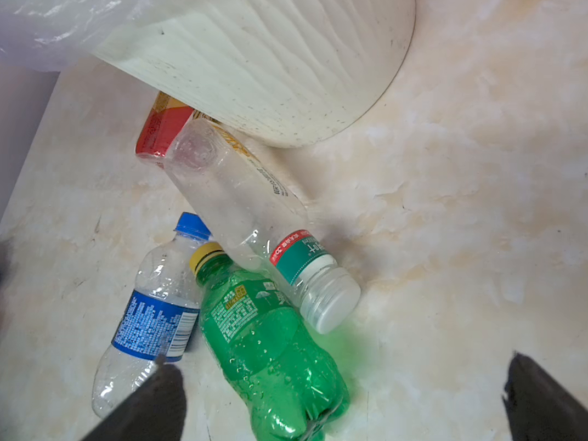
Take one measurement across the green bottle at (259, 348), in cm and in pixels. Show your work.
Real span ≈ 5.9 cm
Opposite edges: (222, 368), (304, 326)
Apparent span = √((304 − 222)² + (368 − 326)²) = 92 px
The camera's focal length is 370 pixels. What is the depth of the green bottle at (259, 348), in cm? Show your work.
Depth = focal length × real span / apparent span = 370 × 5.9 / 92 = 23.7 cm
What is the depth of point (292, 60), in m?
0.227
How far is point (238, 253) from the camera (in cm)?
27.4
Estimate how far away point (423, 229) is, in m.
0.269
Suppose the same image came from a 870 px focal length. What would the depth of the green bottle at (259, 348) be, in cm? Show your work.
Depth = focal length × real span / apparent span = 870 × 5.9 / 92 = 55.8 cm
